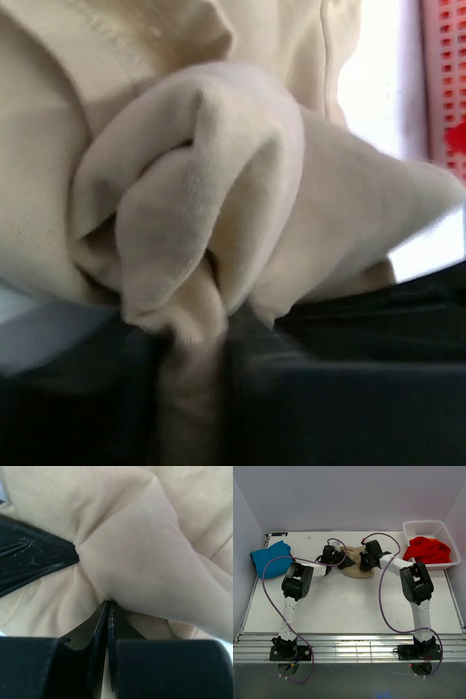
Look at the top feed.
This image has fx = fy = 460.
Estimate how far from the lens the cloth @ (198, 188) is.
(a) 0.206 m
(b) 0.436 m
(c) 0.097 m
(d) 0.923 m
c

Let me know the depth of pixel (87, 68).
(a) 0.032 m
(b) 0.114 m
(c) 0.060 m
b

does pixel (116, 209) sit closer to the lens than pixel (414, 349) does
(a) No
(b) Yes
b

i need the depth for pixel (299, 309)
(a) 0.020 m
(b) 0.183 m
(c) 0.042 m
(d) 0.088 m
b

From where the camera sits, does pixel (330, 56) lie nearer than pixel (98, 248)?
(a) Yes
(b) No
b

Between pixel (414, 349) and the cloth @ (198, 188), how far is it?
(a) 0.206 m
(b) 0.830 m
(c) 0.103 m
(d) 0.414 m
c

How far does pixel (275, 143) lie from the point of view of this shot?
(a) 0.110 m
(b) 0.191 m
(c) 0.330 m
a

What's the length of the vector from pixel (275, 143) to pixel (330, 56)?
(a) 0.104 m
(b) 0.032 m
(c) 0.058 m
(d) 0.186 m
a

